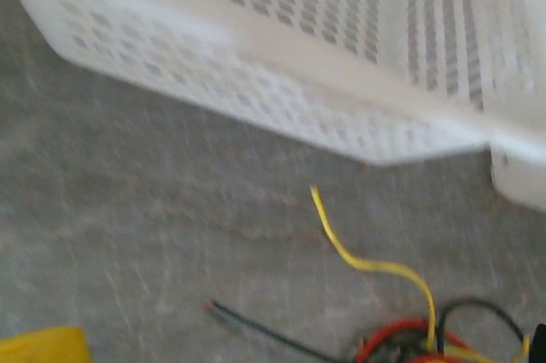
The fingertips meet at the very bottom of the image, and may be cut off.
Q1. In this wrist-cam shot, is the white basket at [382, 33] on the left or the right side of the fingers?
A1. right

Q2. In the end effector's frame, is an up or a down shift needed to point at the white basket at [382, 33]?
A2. up

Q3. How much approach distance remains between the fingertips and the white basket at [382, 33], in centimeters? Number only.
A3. 25.9

